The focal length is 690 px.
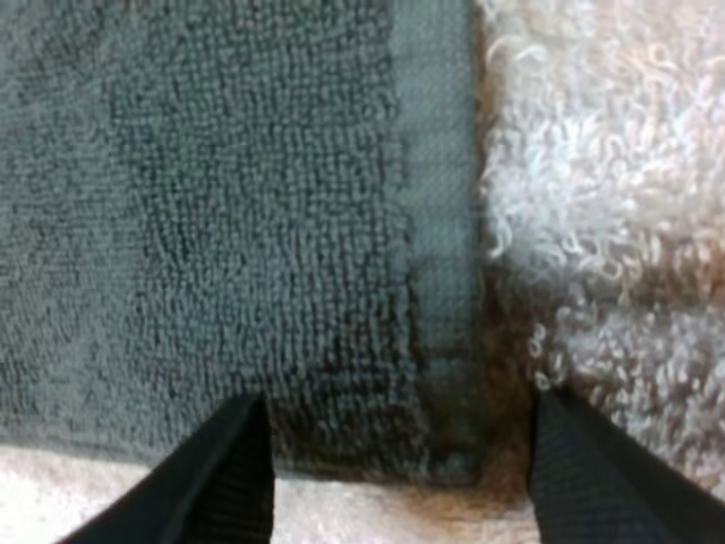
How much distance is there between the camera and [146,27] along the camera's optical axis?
0.126 m

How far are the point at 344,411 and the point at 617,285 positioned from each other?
5.4 centimetres

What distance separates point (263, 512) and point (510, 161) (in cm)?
6.9

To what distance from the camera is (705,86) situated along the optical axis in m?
0.090

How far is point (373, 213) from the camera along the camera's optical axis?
0.380 feet

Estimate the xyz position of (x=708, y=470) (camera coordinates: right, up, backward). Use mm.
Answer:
(50, -28, -103)

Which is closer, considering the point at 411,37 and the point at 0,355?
the point at 411,37

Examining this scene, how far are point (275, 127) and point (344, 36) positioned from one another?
0.020m

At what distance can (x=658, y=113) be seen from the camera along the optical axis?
93mm

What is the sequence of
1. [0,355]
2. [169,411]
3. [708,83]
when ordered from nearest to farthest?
[708,83], [169,411], [0,355]

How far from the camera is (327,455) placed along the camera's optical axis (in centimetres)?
13.4

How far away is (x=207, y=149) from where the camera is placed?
0.127 m

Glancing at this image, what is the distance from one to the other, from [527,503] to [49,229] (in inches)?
4.48

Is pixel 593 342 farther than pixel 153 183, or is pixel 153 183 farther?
pixel 153 183

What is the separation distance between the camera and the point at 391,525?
13.2 cm

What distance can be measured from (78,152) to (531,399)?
10.1 cm

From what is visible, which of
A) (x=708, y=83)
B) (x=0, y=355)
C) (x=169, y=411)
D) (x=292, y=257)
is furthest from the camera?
(x=0, y=355)

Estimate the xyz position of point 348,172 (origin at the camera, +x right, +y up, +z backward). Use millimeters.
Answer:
(-4, 18, -116)

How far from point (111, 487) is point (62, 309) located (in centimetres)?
4.5

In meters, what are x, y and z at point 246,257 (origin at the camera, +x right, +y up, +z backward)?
(-0.023, 0.005, -0.129)

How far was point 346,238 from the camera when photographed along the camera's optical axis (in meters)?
0.118

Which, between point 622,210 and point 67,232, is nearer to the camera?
point 622,210

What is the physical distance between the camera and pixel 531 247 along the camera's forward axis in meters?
0.105
